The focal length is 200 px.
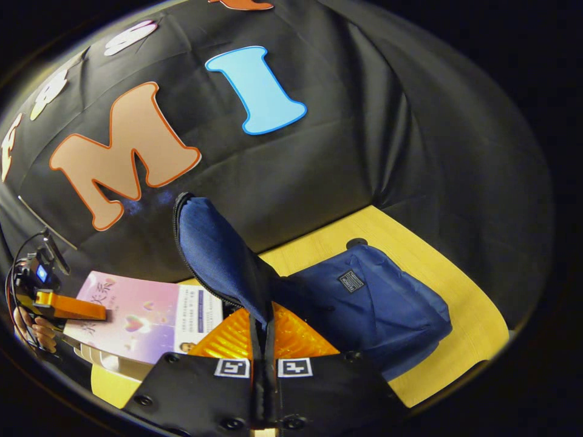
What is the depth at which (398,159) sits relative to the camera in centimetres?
54.4

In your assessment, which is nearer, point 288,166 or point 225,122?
point 225,122

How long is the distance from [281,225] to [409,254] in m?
0.350

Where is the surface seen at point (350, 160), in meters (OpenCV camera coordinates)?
(0.169, -0.182, 0.504)

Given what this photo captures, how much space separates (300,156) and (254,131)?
130 mm

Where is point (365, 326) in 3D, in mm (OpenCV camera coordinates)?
(119, 181, 237)

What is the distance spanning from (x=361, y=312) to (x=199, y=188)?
43.8 cm

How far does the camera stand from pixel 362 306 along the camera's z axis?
10.56 inches

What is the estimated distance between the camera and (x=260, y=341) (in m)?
0.087

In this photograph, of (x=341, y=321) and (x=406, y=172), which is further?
(x=406, y=172)

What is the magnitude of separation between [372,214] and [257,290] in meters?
0.554

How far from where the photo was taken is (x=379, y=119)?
0.458 metres

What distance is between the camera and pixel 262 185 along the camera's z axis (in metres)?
0.462

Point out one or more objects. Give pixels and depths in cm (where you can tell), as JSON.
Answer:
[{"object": "open schoolbag", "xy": [362, 304], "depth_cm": 27.1}, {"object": "yellow table", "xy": [453, 291]}]

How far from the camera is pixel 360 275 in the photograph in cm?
32.2

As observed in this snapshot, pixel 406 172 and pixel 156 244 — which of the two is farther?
pixel 406 172

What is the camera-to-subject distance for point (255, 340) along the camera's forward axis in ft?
0.272

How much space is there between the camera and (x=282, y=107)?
0.376 metres
